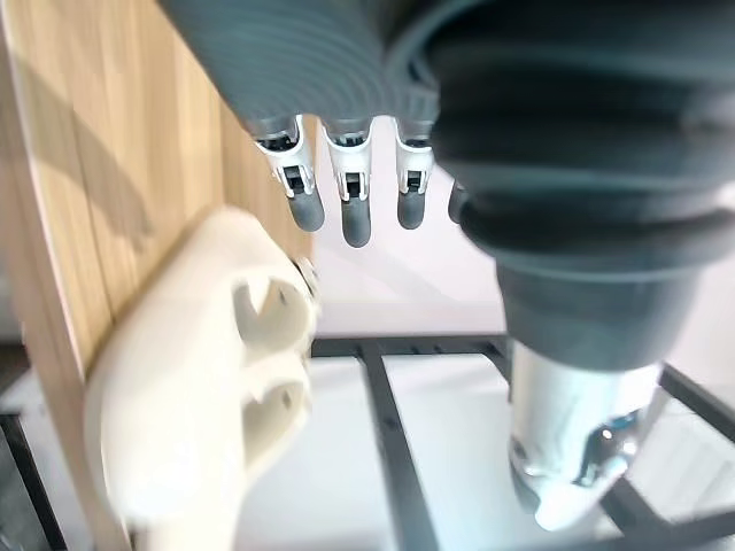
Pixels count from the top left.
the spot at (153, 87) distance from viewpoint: 15.9 centimetres.
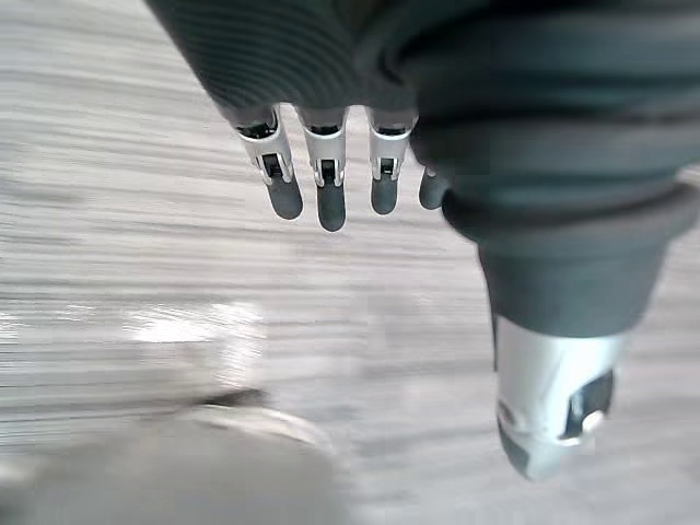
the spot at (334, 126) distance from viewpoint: 12.3 centimetres.
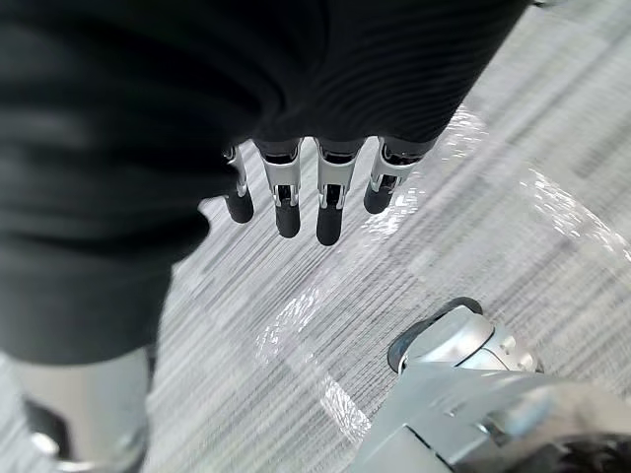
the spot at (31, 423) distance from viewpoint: 5.5 centimetres.
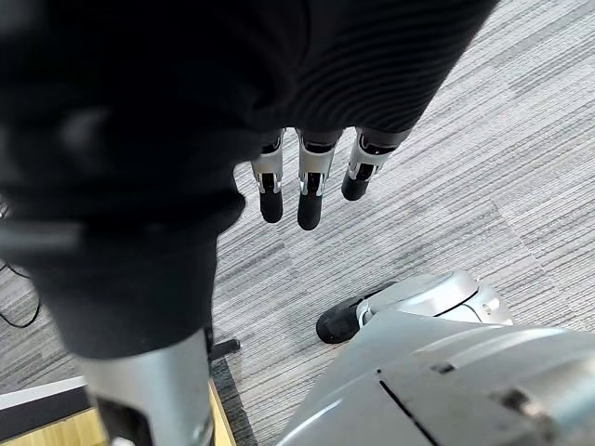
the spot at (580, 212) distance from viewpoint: 44.9 centimetres.
